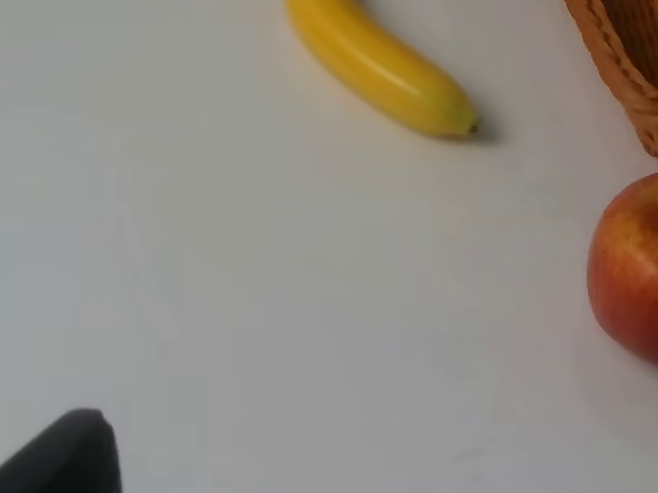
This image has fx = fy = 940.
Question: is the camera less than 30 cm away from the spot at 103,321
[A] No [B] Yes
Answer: A

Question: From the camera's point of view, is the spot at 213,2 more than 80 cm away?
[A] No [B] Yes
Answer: A

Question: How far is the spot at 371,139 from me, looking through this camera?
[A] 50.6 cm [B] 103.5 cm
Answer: A

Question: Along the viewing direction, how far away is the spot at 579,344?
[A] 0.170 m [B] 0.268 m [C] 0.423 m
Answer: C

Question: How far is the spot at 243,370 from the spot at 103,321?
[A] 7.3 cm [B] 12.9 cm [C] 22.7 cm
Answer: A

